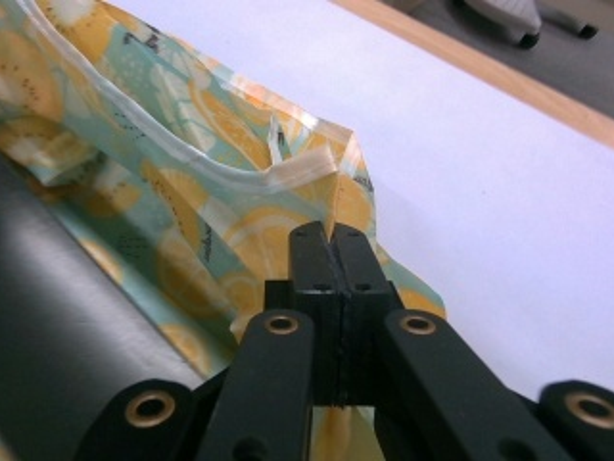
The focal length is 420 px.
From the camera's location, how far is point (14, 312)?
0.418 ft

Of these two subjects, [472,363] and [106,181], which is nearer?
[472,363]

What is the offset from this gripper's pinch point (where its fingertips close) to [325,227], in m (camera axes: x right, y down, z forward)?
(0.002, -0.007, 0.006)

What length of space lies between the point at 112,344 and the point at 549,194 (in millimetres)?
264

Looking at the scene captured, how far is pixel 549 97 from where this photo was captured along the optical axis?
358mm

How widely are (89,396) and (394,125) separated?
237 millimetres

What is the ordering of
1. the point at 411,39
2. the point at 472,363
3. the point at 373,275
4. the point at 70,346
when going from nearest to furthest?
the point at 472,363 → the point at 373,275 → the point at 70,346 → the point at 411,39

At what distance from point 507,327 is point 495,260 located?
39mm

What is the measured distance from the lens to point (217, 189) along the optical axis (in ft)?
0.504

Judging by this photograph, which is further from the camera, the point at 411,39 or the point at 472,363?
the point at 411,39

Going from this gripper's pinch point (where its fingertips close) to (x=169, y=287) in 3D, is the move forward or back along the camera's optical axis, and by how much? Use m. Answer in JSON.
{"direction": "forward", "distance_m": 0.078}

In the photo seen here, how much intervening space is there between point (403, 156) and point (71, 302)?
206 mm

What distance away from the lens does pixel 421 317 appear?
7.4cm

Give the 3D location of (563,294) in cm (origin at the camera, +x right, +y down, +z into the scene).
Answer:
(13.7, 3.5, 22.9)

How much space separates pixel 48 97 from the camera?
0.186 metres

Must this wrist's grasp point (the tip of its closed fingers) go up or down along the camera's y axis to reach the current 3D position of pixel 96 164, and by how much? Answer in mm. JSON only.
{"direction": "up", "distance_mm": 40}

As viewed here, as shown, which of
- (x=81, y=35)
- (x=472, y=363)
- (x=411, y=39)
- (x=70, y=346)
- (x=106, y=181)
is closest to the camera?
(x=472, y=363)

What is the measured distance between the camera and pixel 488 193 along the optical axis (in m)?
0.262

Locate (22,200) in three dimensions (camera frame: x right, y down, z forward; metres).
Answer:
(-0.106, -0.011, 0.150)

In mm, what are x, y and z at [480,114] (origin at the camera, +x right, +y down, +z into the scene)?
(125, -83, 305)

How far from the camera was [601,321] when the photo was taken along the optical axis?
0.223 meters

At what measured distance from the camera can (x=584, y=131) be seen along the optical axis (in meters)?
0.329

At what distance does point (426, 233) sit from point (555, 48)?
5.720ft

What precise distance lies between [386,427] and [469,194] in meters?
0.209

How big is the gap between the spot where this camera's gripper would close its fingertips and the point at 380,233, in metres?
0.124

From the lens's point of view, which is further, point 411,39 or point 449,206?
point 411,39

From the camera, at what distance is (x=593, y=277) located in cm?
23.9
